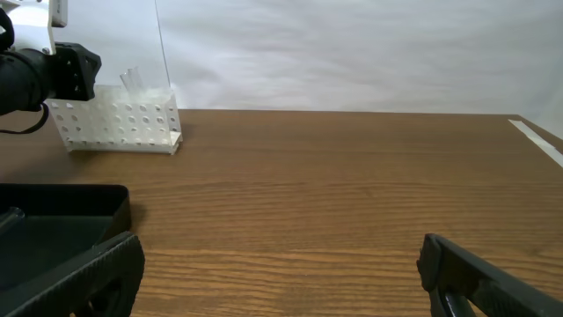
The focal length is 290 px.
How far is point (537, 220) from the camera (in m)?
0.366
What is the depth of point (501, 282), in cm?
6.9
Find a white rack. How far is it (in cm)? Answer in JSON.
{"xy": [116, 122], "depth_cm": 44.4}
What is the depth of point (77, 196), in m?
0.330
